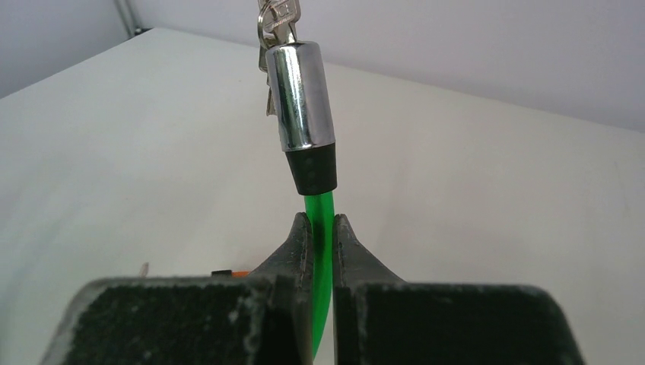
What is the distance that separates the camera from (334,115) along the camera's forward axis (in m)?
0.495

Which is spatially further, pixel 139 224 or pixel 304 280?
pixel 139 224

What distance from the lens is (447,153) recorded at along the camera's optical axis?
43.7cm

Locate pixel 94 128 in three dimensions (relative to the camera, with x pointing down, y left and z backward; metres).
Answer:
(-0.077, 0.330, -0.463)

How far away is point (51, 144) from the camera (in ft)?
1.437

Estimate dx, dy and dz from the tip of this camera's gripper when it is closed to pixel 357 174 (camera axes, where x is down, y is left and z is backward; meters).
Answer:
(-0.028, -0.041, -0.258)

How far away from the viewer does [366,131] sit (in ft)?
1.542

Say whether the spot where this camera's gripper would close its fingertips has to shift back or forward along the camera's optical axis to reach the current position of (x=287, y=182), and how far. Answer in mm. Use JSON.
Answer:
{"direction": "forward", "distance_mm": 246}

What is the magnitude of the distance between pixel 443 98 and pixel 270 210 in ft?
1.143

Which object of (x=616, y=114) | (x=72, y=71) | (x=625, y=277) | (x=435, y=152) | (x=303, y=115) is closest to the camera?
(x=303, y=115)

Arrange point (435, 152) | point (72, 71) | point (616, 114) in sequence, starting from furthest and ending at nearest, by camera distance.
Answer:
point (72, 71) > point (616, 114) > point (435, 152)

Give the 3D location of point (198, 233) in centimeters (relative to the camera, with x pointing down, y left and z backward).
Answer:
(5.2, 13.2, -34.1)

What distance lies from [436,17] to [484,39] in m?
0.079

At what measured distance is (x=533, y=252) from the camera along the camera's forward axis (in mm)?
332

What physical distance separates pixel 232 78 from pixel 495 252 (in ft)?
1.588

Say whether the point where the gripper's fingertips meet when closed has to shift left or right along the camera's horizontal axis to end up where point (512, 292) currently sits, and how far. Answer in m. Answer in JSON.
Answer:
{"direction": "right", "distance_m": 0.020}

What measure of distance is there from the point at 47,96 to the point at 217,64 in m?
0.274

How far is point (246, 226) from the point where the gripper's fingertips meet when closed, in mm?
218

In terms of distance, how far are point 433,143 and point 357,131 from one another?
10.7cm

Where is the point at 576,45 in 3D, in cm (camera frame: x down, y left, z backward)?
(-19.2, -34.9, -45.1)

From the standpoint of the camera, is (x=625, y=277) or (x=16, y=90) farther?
(x=16, y=90)

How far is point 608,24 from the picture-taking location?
1.390 ft

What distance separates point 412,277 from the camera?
1.015 ft

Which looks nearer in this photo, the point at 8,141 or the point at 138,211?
the point at 138,211

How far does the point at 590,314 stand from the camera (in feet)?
0.943

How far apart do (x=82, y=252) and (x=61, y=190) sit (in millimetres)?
106

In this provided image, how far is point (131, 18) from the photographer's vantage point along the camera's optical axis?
2.415 ft
